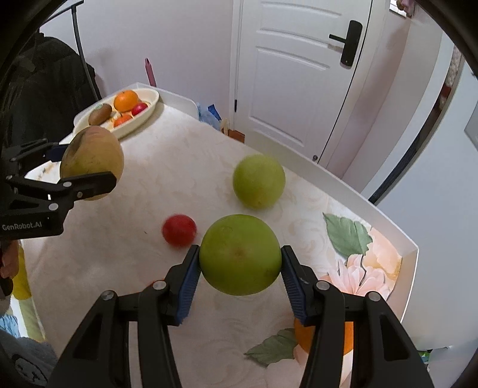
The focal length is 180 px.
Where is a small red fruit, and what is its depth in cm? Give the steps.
Position in the image: (179, 230)
Endpoints: (173, 247), (184, 214)
Size in pixels = sqrt((184 - 173)^2 + (247 - 214)^2) = 35 px
Real size ≈ 3.1 cm
Depth = focal length * real size / size in pixels = 180 * 3.1 / 35 = 15.9 cm
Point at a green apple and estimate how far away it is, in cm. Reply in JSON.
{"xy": [240, 254], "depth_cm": 9.4}
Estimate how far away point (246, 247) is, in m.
0.096
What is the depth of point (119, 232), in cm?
16.8
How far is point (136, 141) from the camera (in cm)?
25.5
